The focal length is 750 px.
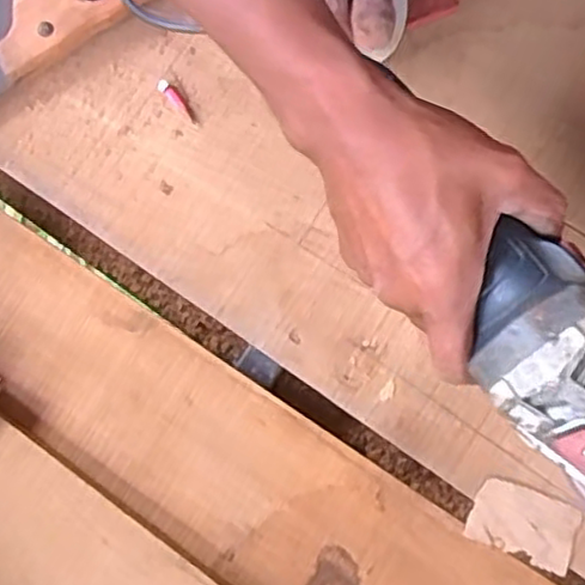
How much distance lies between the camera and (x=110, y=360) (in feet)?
1.715

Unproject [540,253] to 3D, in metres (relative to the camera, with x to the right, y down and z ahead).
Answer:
(0.112, -0.019, 0.342)

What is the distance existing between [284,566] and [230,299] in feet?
0.586

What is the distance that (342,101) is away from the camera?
1.077 feet

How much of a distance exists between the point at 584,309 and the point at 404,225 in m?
0.081

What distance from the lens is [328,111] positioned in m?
0.333

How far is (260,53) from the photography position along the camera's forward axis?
0.337 m

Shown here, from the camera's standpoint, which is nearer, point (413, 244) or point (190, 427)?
point (413, 244)

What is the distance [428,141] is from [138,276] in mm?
329

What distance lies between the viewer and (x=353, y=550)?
0.508 meters

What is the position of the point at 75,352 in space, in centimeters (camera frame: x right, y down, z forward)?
(-15.2, 4.1, 52.3)

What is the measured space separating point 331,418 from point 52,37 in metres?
0.351

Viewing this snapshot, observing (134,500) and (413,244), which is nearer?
(413,244)

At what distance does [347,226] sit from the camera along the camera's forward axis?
1.192ft

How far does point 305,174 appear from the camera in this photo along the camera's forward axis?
1.735 feet

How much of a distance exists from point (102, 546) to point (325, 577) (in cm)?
14.7

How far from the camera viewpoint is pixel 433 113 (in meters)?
0.332

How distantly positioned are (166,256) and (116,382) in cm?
9.4

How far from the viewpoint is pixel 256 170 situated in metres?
0.533

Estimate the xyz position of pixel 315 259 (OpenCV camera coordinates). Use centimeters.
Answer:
(1.5, -2.5, 52.7)

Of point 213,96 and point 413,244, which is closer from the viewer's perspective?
point 413,244
